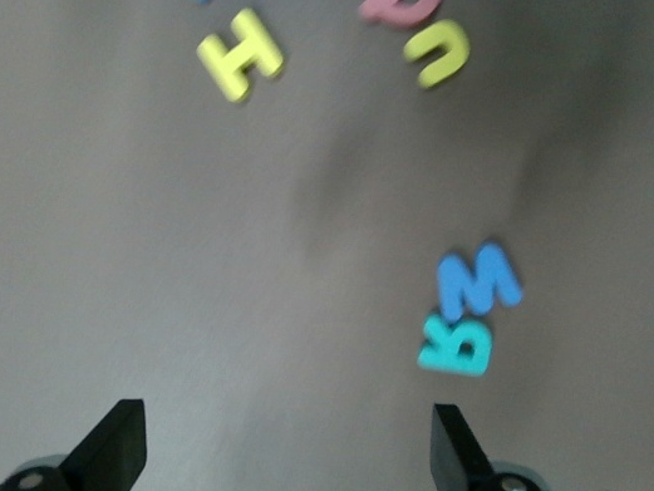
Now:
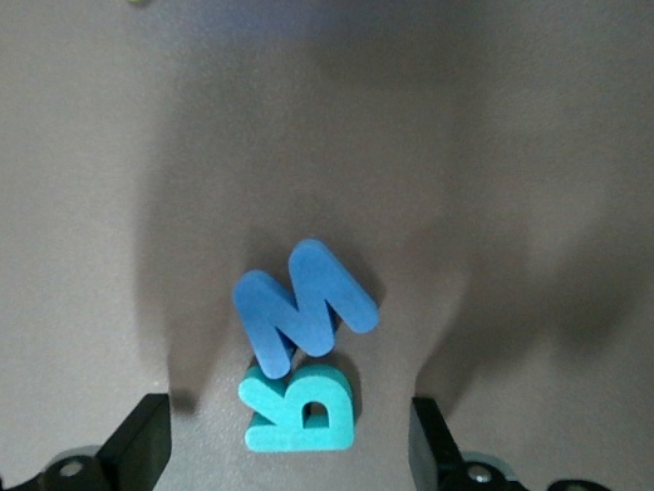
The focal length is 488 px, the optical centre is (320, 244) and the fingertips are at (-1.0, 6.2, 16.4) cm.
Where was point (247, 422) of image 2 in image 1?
[418, 349]
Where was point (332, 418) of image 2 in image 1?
[476, 355]
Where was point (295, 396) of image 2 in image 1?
[457, 336]
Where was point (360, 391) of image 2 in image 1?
[495, 342]
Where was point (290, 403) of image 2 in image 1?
[453, 340]
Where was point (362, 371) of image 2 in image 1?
[498, 330]
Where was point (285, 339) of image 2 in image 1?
[462, 299]
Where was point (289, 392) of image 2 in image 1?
[454, 333]
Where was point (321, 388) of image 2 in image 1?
[474, 334]
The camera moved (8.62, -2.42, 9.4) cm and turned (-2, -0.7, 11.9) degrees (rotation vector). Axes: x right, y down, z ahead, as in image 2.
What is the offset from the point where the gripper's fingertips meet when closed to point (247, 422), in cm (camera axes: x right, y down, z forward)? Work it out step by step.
In image 1: (418, 349)
Lens distortion: small
With the camera's turn undone = (418, 349) rotated by (2, 0.7, -11.9) degrees = (441, 309)
Disparity in x = 441 − 247 = 194 px
Pixels from centre = 441 − 320 = 121 px
Depth = (focal length × move right − pixels from centre × move ahead) ÷ disparity = (488 × 8.62 − 121 × 9.4) ÷ 194 = (4206.56 − 1137.4) ÷ 194 = 3069.16 ÷ 194 = 15.8 cm
Right of the camera = (x − centre x) × depth ÷ focal length = (247 − 320) × 15.8 ÷ 488 = -2.4 cm
Down from the camera = (y − centre y) × depth ÷ focal length = (422 − 244) × 15.8 ÷ 488 = 5.8 cm
From the fingertips = (right, down, depth) − fingertips = (-2.4, 5.8, 15.8) − (-1.0, 6.2, 16.4) = (-1.4, -0.4, -0.6) cm
Between the fingers? yes
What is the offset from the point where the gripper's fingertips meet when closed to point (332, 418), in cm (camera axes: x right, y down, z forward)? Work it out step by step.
In image 1: (476, 355)
Lens distortion: small
With the camera's turn undone = (476, 355) rotated by (2, 0.7, -11.9) degrees = (499, 303)
Disparity in x = 499 − 332 = 167 px
Pixels from centre = 499 − 320 = 179 px
Depth = (focal length × move right − pixels from centre × move ahead) ÷ disparity = (488 × 8.62 − 179 × 9.4) ÷ 167 = (4206.56 − 1682.6) ÷ 167 = 2523.96 ÷ 167 = 15.1 cm
Right of the camera = (x − centre x) × depth ÷ focal length = (332 − 320) × 15.1 ÷ 488 = 0.4 cm
Down from the camera = (y − centre y) × depth ÷ focal length = (418 − 244) × 15.1 ÷ 488 = 5.4 cm
From the fingertips = (right, down, depth) − fingertips = (0.4, 5.4, 15.1) − (-1.0, 6.2, 16.4) = (1.4, -0.8, -1.3) cm
Between the fingers? yes
